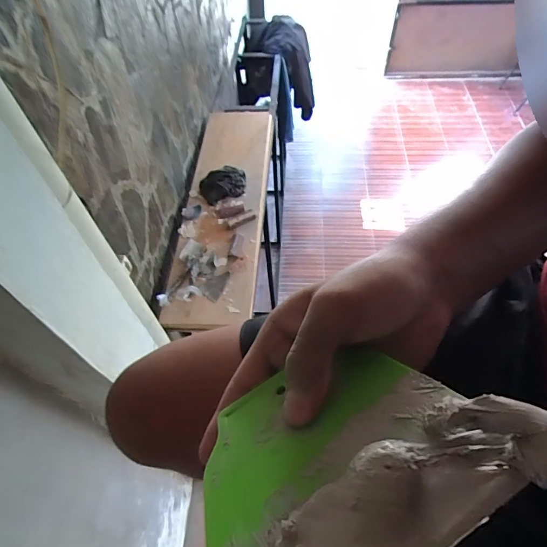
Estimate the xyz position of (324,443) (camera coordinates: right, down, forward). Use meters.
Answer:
(0.021, 0.072, 0.161)

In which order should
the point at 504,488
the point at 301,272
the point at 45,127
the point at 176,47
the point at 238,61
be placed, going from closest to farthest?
the point at 504,488 < the point at 45,127 < the point at 176,47 < the point at 238,61 < the point at 301,272

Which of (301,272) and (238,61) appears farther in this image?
(301,272)

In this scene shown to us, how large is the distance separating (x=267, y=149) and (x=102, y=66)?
40.01 inches

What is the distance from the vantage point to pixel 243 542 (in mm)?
144

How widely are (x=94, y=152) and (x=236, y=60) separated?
73.62 inches

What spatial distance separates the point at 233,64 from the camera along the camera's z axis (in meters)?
2.415

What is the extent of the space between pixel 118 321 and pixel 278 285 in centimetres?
204.9

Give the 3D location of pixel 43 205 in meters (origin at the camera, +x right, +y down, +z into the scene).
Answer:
(-0.336, -0.100, 0.561)

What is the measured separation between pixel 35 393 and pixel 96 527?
0.553 meters

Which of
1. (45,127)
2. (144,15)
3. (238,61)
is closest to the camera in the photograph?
(45,127)

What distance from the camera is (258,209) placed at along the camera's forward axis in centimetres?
150.1

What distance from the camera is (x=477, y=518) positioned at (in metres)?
0.122

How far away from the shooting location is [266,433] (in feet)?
0.583

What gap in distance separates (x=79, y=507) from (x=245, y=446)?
111.1cm

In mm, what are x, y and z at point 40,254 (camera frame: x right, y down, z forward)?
(-340, -28, 559)

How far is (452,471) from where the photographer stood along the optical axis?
0.134 m

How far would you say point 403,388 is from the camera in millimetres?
169

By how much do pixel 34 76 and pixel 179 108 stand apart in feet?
2.948

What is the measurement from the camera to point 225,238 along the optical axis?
145.5 centimetres

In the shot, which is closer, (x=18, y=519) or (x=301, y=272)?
(x=18, y=519)

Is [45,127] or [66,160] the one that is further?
[66,160]

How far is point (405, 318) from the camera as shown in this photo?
0.193 meters
